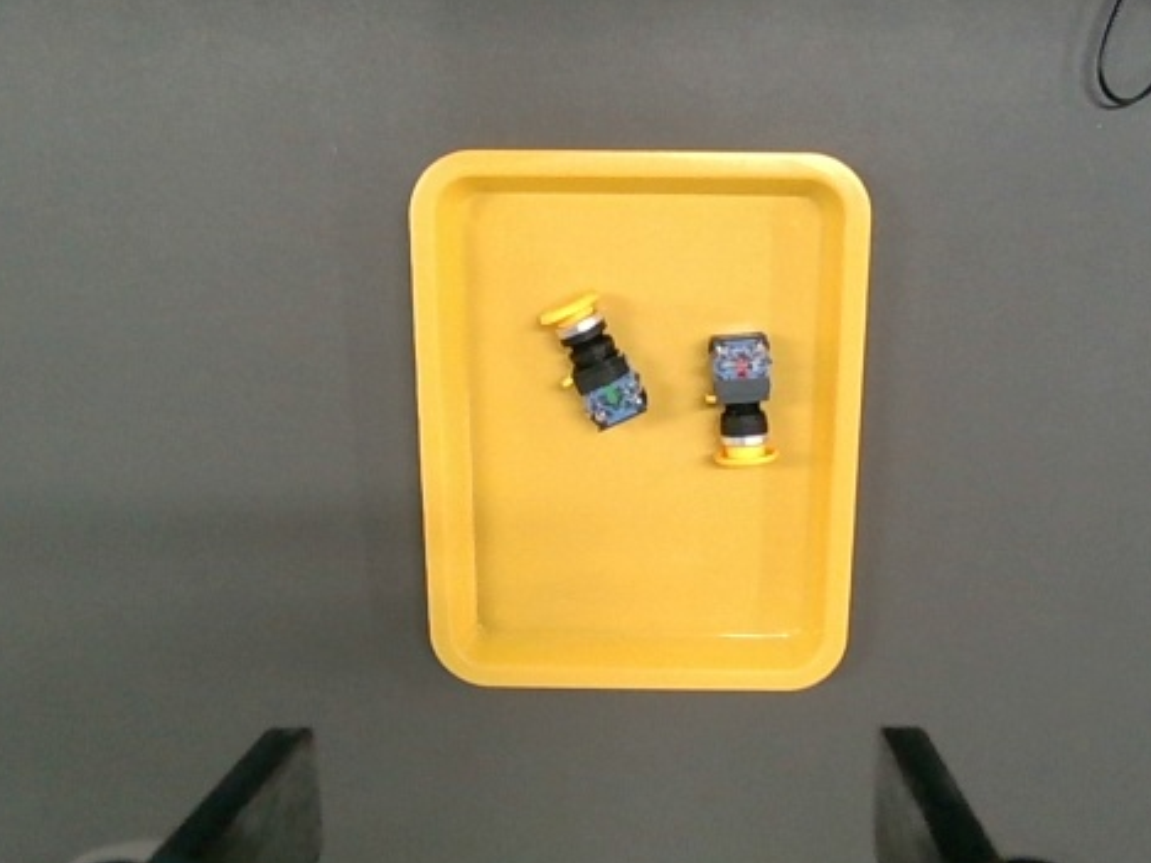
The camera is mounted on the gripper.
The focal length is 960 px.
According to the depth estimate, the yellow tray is 62.3 centimetres from the camera.
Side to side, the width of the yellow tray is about 26.4 centimetres.
